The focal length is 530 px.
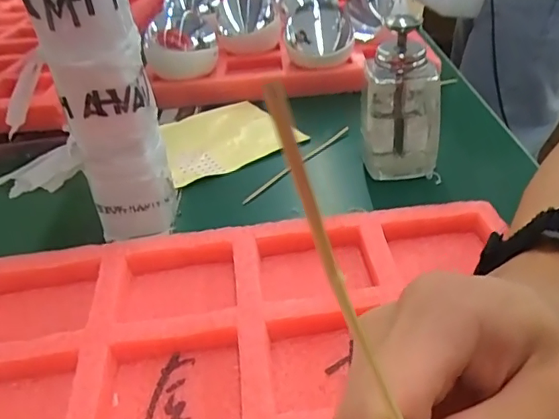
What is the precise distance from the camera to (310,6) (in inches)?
22.26

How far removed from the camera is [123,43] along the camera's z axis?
32.3 centimetres

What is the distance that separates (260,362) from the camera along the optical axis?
25.2 centimetres

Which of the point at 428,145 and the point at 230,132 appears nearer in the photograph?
the point at 428,145

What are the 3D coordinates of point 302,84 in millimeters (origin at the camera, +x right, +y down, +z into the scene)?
(26, -135, 576)

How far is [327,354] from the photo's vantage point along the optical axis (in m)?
0.27

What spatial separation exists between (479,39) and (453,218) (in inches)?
28.09

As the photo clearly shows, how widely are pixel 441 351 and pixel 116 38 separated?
26.6 cm

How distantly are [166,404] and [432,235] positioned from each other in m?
0.19

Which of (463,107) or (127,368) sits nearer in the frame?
(127,368)

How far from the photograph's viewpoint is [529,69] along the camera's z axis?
897mm

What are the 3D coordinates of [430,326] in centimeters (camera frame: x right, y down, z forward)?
(3.9, 3.0, 13.3)

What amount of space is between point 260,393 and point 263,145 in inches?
11.57

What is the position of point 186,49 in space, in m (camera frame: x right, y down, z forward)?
(-0.094, -0.164, 0.553)

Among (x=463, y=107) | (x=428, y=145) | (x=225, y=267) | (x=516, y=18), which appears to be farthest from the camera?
(x=516, y=18)

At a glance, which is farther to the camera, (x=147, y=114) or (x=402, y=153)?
(x=402, y=153)

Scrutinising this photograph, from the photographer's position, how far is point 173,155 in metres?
0.49

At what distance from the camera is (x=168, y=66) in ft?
1.92

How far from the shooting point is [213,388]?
10.28 inches

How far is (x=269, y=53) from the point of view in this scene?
25.15 inches

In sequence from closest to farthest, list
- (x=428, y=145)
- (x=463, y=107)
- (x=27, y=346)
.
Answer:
(x=27, y=346) → (x=428, y=145) → (x=463, y=107)

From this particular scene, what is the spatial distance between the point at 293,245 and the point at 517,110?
760 mm
